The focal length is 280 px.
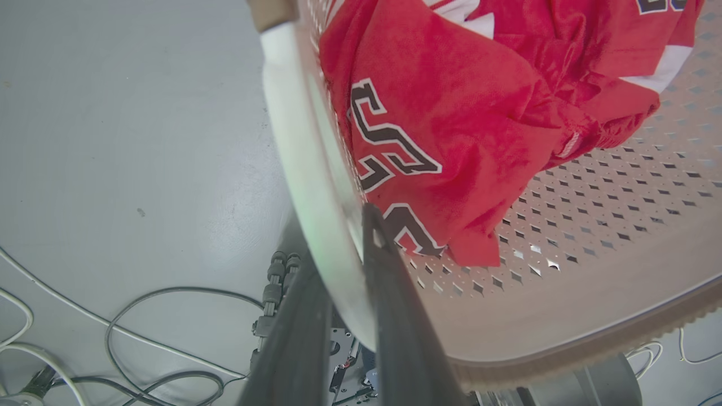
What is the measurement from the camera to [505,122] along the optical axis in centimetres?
19.1

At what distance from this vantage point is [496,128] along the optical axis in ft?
0.625
